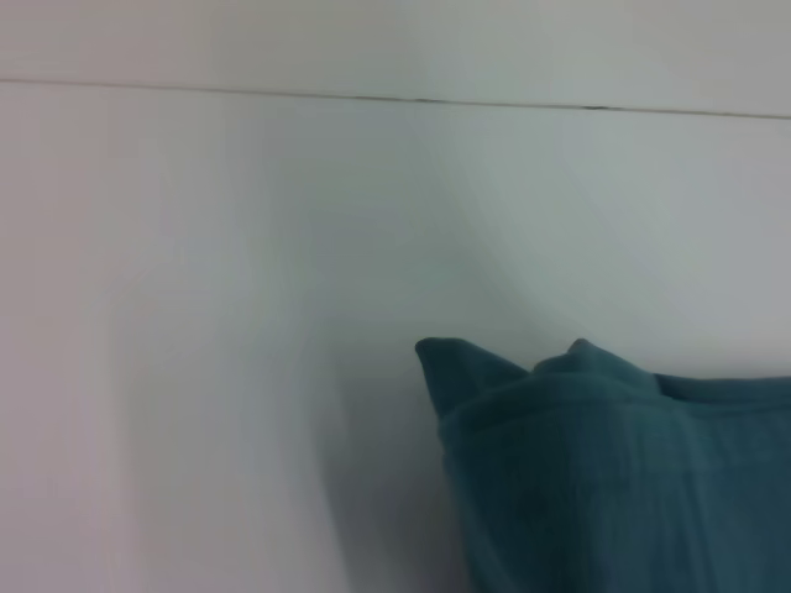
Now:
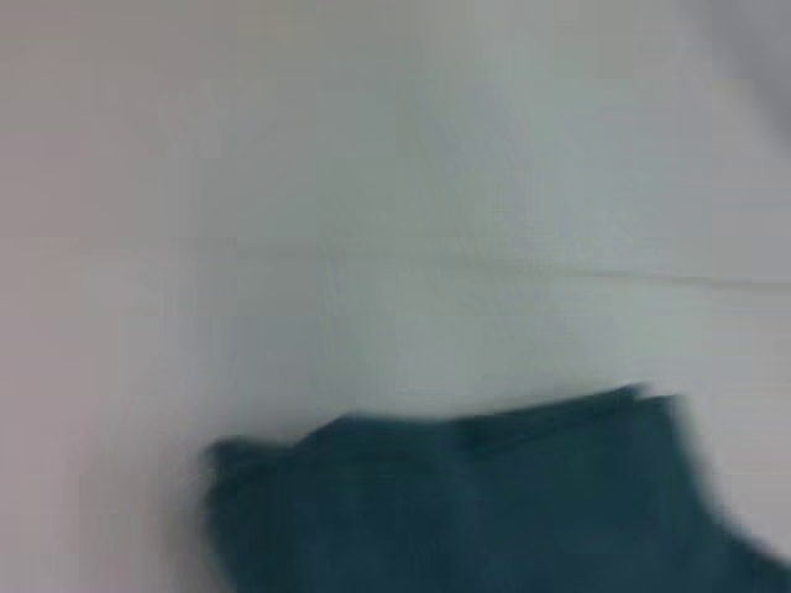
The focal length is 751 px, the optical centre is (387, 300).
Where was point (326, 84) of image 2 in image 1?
out of view
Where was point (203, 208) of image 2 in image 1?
out of view
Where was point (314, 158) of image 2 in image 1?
out of view
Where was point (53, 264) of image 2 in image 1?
out of view
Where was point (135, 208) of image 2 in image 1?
out of view
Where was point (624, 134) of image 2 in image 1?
out of view
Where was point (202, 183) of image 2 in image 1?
out of view
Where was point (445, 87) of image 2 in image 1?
out of view
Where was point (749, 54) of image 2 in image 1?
out of view
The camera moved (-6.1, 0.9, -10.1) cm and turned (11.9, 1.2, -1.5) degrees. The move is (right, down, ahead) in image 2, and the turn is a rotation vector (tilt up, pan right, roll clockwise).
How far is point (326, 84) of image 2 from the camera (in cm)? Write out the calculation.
Same point in image 1: out of view, so can't triangulate
Depth: about 46.9 cm
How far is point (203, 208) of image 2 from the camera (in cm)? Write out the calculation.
Same point in image 1: out of view, so can't triangulate
Depth: about 36.3 cm
